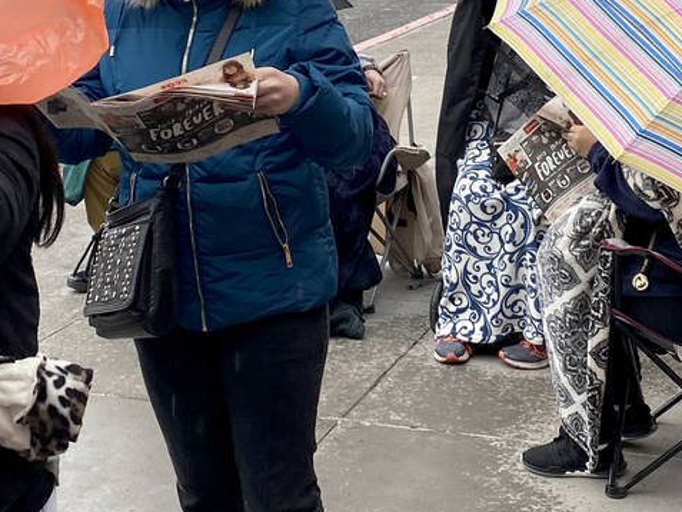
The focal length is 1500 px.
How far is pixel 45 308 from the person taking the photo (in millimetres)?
6252

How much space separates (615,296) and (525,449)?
0.69m

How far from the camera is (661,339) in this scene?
14.0 feet

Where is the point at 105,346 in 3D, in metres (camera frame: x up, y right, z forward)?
(-0.35, -0.91, 5.78)

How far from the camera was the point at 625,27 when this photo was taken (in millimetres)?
3913

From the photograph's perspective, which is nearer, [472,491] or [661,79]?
[661,79]

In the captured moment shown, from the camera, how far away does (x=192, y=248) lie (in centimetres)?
293

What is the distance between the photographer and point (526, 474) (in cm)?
462

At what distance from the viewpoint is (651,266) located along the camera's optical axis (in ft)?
14.0

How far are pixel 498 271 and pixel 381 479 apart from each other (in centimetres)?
136

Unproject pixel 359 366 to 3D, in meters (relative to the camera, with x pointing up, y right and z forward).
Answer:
(-0.41, 0.07, 5.56)

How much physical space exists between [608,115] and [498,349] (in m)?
2.04

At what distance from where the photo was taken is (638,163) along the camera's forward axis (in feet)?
12.0

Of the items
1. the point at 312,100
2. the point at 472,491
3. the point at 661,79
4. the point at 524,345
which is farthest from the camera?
the point at 524,345

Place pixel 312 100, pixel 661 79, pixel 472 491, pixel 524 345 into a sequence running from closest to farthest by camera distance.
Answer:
pixel 312 100 < pixel 661 79 < pixel 472 491 < pixel 524 345

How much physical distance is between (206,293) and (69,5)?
2.83ft

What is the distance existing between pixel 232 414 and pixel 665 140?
137 centimetres

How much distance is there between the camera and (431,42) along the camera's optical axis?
13082 millimetres

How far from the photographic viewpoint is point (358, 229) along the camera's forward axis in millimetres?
5988

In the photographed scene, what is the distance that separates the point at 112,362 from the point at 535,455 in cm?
174

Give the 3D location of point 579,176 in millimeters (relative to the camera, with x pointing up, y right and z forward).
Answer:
(245, 736, 4633)

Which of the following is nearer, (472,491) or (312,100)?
(312,100)

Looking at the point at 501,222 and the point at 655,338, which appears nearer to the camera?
the point at 655,338
